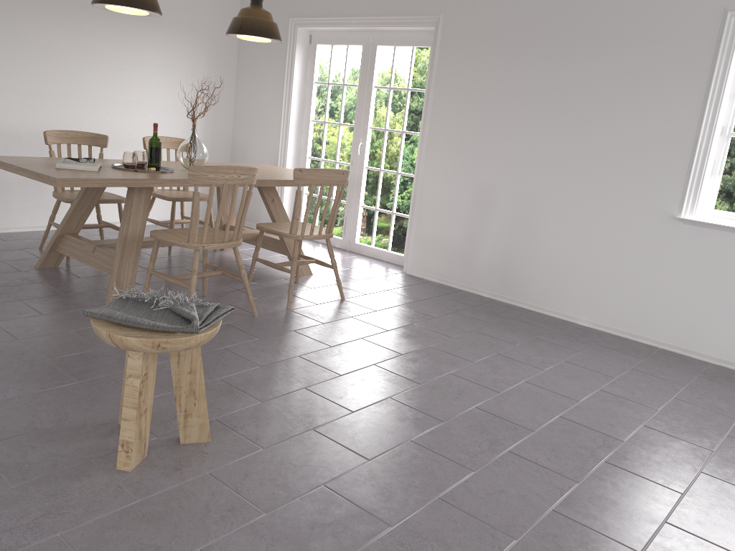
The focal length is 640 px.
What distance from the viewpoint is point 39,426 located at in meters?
2.34

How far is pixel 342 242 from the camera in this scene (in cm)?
616

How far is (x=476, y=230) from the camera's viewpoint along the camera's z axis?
4967 mm

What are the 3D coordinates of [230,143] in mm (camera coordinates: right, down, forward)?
(-1449, -1403, 6744)

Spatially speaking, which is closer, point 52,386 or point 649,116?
point 52,386

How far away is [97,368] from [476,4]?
12.1ft

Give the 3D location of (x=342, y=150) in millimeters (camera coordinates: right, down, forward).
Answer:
(-235, -1190, 6048)

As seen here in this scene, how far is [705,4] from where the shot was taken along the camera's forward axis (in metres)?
3.80

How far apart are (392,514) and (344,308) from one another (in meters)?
2.25

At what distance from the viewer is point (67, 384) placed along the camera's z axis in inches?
106

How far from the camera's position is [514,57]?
461 centimetres

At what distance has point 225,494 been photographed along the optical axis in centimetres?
206

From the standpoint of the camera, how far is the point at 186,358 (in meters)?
2.25

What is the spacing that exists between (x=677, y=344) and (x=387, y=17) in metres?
3.37

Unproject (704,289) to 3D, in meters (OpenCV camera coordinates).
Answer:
(2.10, 0.09, 3.97)

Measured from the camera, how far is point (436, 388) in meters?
3.10

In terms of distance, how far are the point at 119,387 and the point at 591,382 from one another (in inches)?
93.1

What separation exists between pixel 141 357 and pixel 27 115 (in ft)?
13.1

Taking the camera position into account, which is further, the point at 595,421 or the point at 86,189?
the point at 86,189

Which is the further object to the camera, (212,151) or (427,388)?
(212,151)

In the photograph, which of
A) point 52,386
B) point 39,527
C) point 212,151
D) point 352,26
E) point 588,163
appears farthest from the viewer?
point 212,151

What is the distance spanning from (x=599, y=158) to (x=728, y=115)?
78cm

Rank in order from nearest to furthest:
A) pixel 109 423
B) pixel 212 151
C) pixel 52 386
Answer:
pixel 109 423 < pixel 52 386 < pixel 212 151
